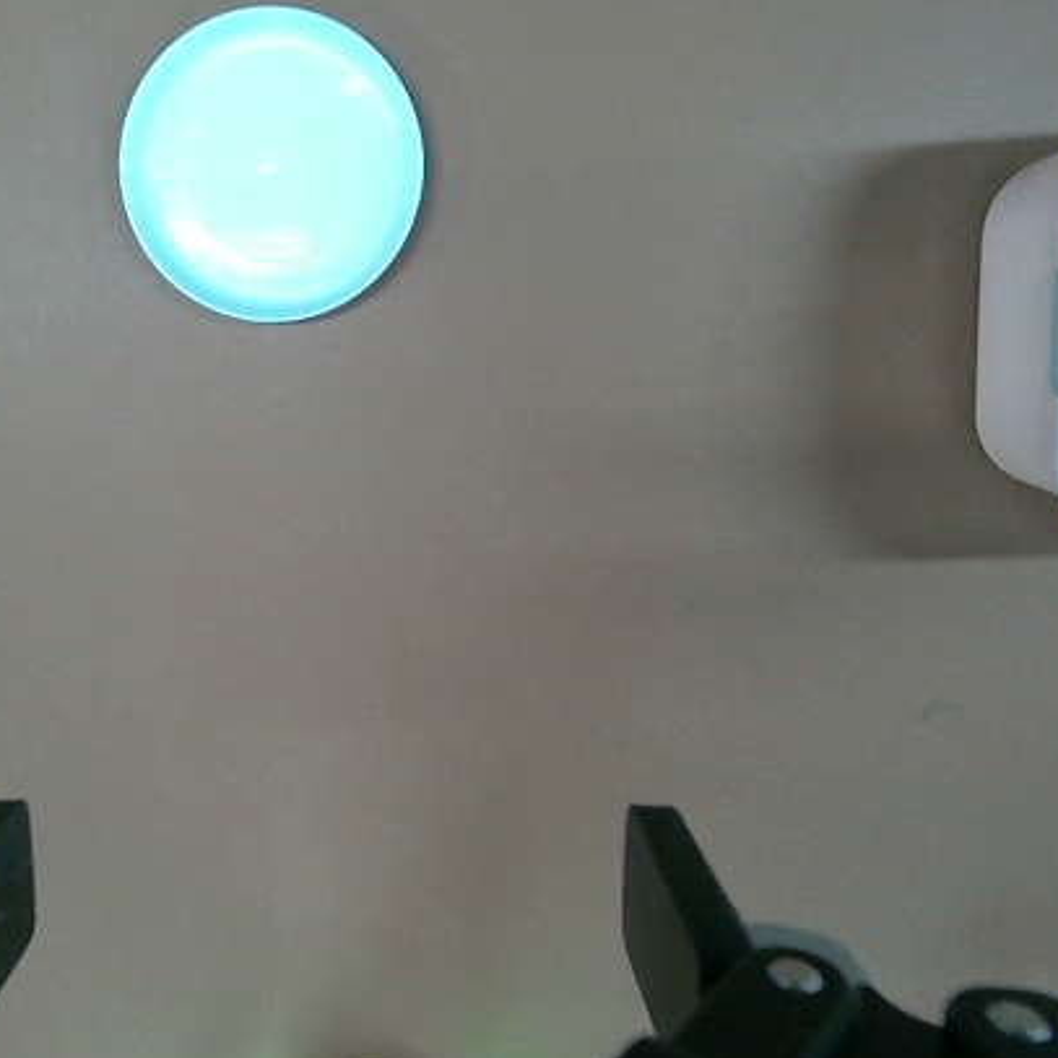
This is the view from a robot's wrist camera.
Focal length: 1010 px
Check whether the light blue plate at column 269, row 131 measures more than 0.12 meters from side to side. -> yes
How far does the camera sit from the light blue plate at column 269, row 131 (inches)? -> It's roughly 24.2 inches from the lens.
